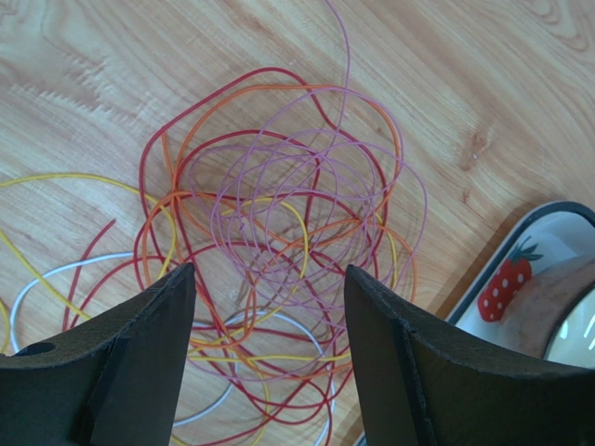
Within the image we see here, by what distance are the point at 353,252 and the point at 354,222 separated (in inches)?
0.75

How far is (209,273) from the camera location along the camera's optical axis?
0.760 ft

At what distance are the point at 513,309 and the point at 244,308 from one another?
6.61 inches

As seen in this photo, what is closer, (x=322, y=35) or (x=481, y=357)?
(x=481, y=357)

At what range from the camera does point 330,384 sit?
0.873 feet

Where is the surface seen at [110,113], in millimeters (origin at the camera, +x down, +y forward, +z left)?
(-57, 203, 98)

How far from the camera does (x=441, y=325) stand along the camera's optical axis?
0.094 m

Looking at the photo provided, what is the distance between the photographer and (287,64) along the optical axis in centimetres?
22.4

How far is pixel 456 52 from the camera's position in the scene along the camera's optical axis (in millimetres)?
251

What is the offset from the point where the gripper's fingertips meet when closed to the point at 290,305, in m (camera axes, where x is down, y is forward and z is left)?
(0.031, 0.100, -0.006)

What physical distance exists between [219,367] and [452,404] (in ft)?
0.672

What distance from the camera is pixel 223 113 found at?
219mm

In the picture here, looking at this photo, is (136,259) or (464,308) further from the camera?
(464,308)

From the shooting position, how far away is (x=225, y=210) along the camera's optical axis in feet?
0.749

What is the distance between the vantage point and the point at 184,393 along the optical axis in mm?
240

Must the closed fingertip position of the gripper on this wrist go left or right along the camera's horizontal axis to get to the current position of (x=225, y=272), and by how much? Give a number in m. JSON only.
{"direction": "left", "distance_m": 0.032}

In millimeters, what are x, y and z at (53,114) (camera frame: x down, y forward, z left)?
(-55, 196, 124)

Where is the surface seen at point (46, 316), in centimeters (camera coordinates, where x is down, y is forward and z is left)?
(5.1, 21.1, 13.9)

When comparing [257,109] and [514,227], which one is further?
[514,227]

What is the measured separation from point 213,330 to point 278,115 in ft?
0.433

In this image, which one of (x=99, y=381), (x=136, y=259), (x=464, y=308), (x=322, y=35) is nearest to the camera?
(x=99, y=381)

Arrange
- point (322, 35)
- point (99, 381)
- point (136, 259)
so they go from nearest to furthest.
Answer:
point (99, 381)
point (136, 259)
point (322, 35)

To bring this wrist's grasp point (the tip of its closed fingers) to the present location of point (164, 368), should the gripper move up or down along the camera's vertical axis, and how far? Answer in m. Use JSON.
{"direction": "down", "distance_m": 0.018}

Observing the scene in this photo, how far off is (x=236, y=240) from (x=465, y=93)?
16.9 centimetres

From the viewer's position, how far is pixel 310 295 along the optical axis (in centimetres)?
25.2

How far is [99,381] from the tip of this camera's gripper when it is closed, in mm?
88

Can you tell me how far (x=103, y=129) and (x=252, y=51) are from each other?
0.295 feet
